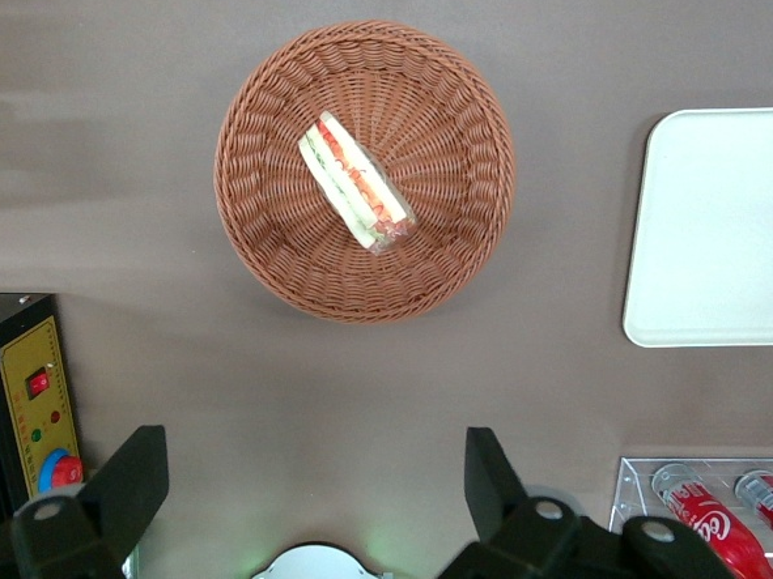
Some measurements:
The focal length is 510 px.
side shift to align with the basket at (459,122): 4.6 inches right.
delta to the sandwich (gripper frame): 0.5 inches right, 3.2 inches up and 12.0 inches forward.
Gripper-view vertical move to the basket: Up.
